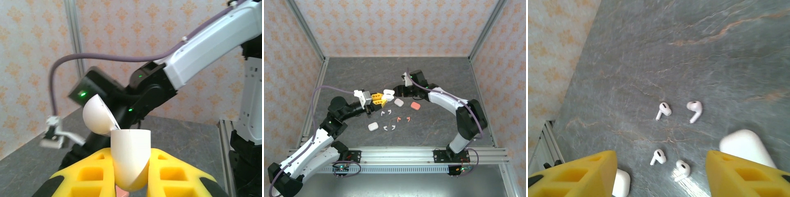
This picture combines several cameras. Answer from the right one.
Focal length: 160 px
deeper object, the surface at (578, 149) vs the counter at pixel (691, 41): surface at (578, 149)
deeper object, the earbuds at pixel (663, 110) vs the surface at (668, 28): surface at (668, 28)
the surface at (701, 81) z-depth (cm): 23.6
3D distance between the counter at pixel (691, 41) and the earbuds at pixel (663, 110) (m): 0.121
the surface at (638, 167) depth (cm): 28.1
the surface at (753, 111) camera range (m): 0.187
